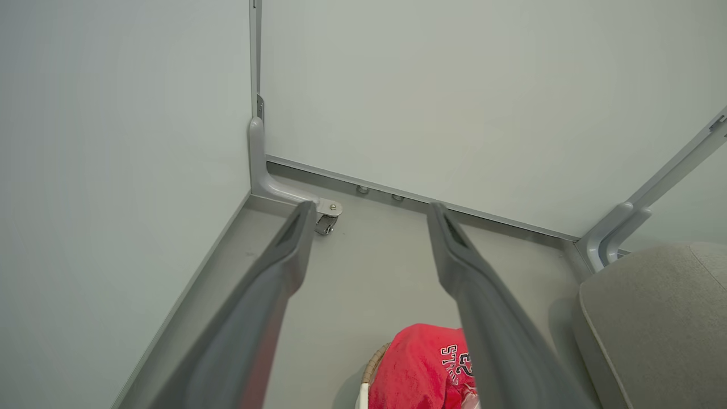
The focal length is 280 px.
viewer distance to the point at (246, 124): 489 mm
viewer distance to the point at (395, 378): 319 mm
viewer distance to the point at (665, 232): 750 mm
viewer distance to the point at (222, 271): 542 mm
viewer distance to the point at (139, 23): 218 mm
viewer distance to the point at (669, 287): 423 mm
